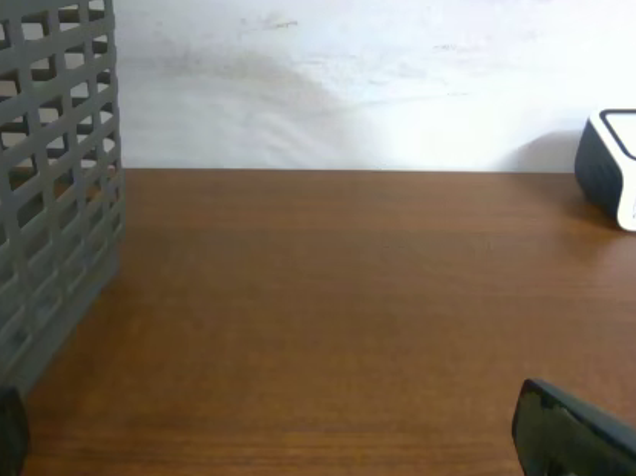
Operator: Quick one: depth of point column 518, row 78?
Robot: 22.9 inches
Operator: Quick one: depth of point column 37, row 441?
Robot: 10.9 inches
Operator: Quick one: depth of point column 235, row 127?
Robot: 23.9 inches
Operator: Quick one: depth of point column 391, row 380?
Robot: 13.1 inches
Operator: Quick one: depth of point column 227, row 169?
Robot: 24.8 inches
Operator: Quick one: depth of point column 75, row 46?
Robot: 11.4 inches
